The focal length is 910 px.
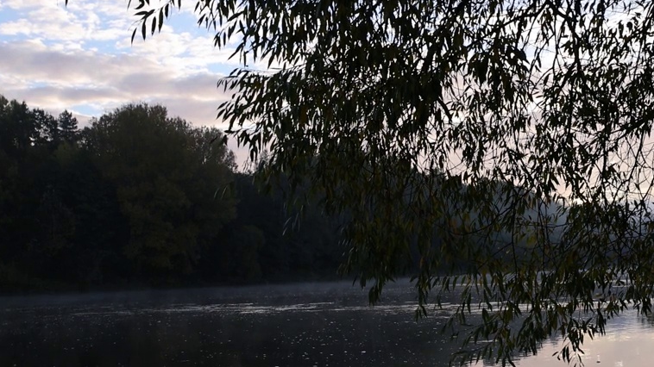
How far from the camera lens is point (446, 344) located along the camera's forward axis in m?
31.4

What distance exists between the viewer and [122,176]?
78743mm

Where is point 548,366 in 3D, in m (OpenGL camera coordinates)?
(5.98, -4.95, -24.35)

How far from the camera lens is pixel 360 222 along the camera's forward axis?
8378mm

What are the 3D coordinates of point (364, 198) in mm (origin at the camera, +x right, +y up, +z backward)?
(347, -140, -8433)

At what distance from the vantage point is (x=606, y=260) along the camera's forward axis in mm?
9498

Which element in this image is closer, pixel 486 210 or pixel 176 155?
pixel 486 210

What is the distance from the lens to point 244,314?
48.2 meters

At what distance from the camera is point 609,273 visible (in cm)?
986

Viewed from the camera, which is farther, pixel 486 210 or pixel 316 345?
pixel 316 345

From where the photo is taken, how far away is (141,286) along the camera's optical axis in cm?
7839

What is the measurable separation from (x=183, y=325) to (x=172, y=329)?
2.28 meters

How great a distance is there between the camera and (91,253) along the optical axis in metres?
75.9

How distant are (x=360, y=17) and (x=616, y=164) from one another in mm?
3261

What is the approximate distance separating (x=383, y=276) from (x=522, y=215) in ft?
6.05

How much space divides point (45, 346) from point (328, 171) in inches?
1091

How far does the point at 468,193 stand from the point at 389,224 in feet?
3.71

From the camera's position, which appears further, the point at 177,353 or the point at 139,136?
the point at 139,136

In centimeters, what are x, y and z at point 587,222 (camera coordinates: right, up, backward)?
(267, -40, -930)

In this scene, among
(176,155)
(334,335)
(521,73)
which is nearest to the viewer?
(521,73)

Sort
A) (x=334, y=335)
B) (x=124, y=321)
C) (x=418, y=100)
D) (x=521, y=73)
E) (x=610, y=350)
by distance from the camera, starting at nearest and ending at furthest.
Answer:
(x=418, y=100)
(x=521, y=73)
(x=610, y=350)
(x=334, y=335)
(x=124, y=321)

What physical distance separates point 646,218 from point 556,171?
143 centimetres

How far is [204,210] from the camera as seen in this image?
78480 millimetres
